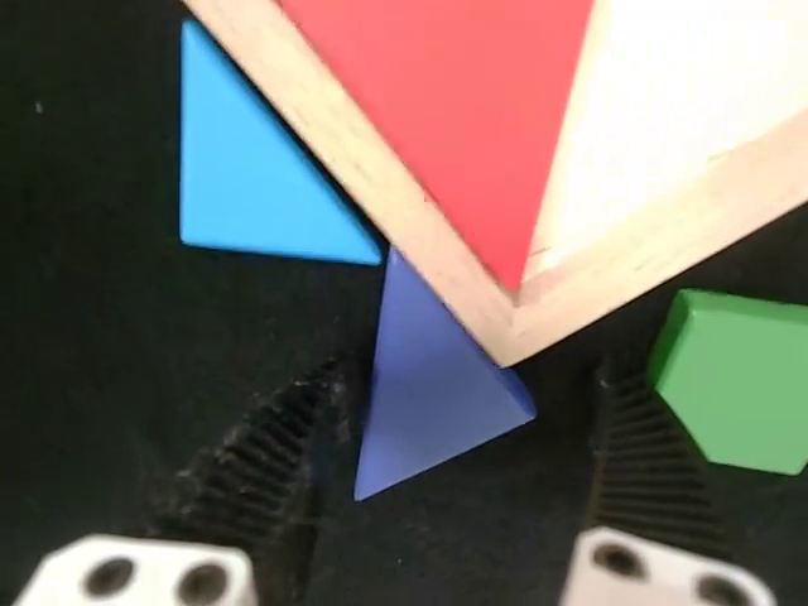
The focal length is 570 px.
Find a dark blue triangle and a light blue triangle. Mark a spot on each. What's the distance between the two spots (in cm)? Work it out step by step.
Dark blue triangle: at (428, 402), depth: about 12.1 cm
Light blue triangle: at (250, 177), depth: about 9.8 cm
Difference in the image plane: about 5.3 cm
Depth difference = 12.1 - 9.8 = 2.3 cm
Straight-line distance = sqrt(difference in the image plane^2 + depth difference^2) = sqrt(5.3^2 + 2.3^2) = 5.8 cm
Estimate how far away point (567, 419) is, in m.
0.130
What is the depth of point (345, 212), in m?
0.101
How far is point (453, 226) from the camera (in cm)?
10.3
